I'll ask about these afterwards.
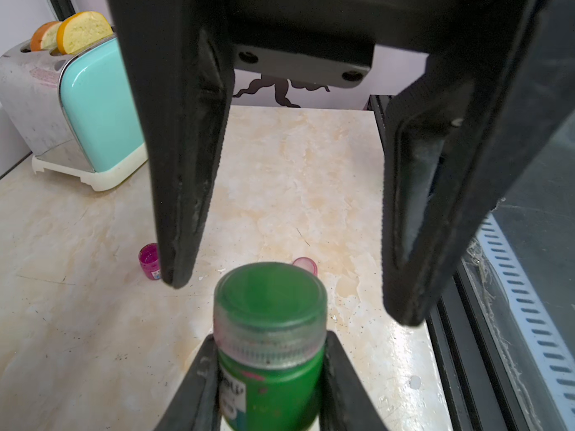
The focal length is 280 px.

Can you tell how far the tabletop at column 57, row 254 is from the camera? approx. 37.2 centimeters
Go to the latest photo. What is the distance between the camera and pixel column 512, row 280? approx. 37.1 centimeters
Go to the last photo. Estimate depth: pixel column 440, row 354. approx. 31.3 centimeters
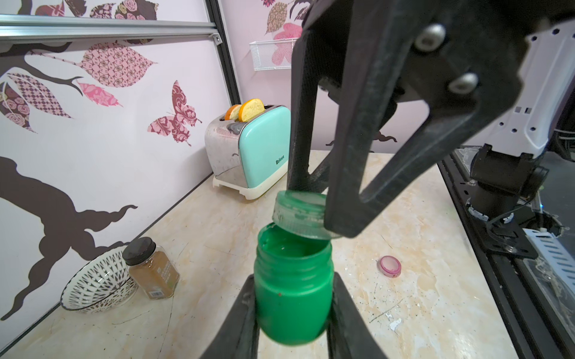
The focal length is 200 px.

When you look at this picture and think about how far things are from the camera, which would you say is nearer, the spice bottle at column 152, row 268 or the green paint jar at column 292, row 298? the green paint jar
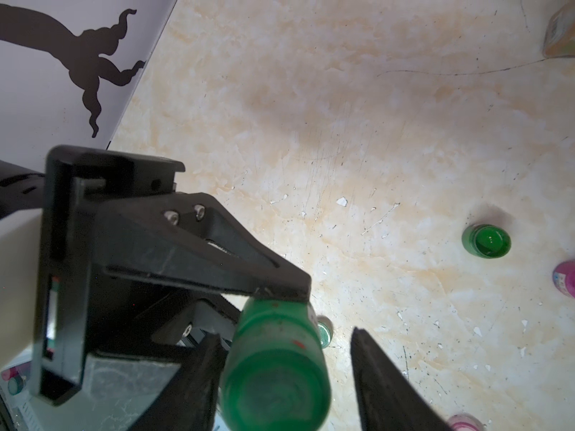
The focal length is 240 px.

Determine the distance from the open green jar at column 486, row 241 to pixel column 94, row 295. approx. 31.6 centimeters
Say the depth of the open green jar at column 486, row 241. approx. 24.9 centimeters
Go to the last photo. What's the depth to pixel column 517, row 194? approx. 26.4 centimeters
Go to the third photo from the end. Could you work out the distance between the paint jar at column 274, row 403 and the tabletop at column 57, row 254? approx. 43.6 centimeters
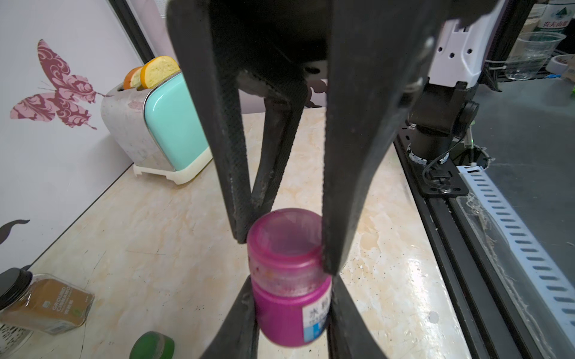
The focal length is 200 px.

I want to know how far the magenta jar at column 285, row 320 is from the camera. approx. 6.8 centimeters
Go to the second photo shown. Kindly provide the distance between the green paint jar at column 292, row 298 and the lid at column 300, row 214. approx. 2.7 centimeters
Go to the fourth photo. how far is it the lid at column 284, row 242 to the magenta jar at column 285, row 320 approx. 2.4 centimeters
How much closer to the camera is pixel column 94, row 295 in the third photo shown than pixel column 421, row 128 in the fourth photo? 28.5 centimeters
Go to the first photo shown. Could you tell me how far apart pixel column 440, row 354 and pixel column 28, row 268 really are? approx. 51.3 centimeters
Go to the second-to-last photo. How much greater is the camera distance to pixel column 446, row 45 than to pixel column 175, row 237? approx. 20.3 centimeters
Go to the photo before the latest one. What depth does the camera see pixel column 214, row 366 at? approx. 8.8 centimeters
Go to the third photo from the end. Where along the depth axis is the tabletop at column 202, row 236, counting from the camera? approx. 47.3 centimeters
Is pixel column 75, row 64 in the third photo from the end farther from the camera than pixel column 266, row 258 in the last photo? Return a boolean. true
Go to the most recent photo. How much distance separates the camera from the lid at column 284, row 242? approx. 7.2 centimeters
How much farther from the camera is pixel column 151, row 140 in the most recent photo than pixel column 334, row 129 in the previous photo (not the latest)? 8.2 centimeters
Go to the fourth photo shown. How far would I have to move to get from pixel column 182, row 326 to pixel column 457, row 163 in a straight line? approx. 53.5 centimeters
